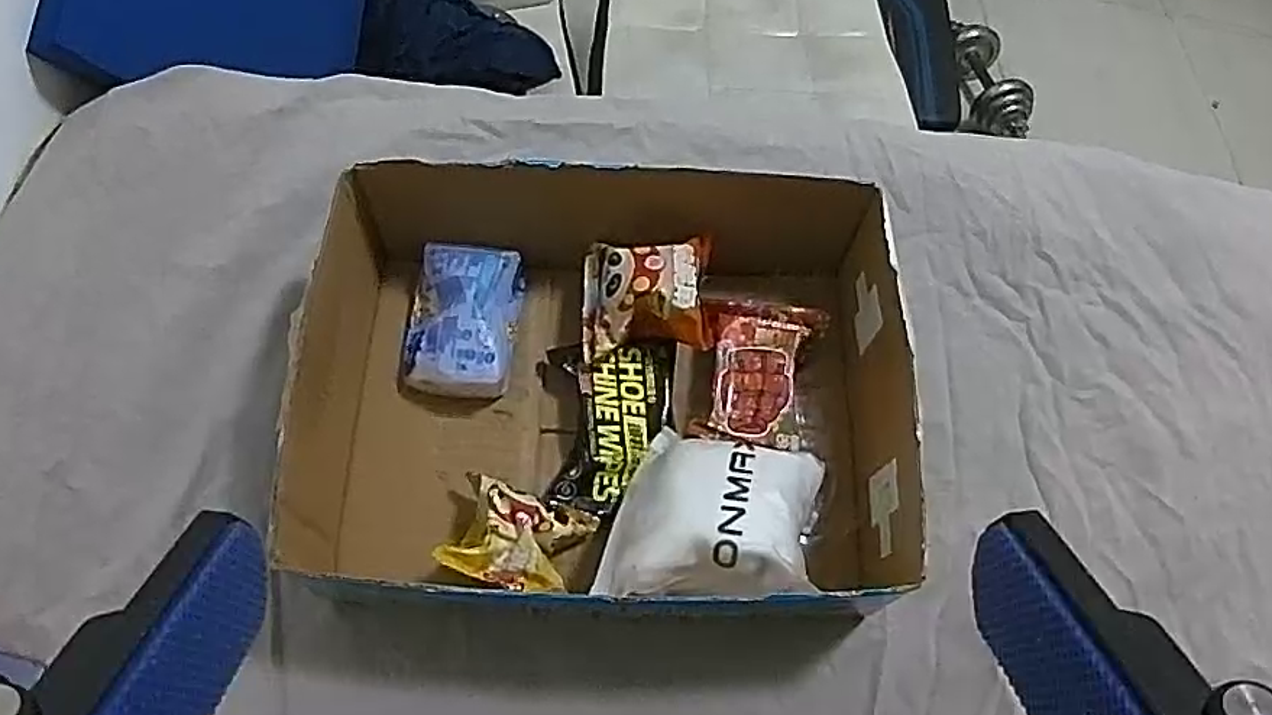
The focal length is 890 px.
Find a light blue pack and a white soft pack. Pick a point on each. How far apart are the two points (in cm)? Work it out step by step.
Light blue pack: at (462, 322), depth ~ 52.8 cm
White soft pack: at (719, 524), depth ~ 42.9 cm
Gap across the image ~ 17.3 cm
Depth gap = 52.8 - 42.9 = 9.9 cm
Distance = sqrt(gap across the image**2 + depth gap**2) = sqrt(17.3**2 + 9.9**2) = 19.9 cm
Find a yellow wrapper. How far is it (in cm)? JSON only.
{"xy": [510, 531], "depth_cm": 45.3}
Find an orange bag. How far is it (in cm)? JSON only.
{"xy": [647, 281], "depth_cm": 51.7}
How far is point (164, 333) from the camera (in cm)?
54.2
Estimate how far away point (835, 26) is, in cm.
117.1
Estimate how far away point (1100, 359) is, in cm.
57.0
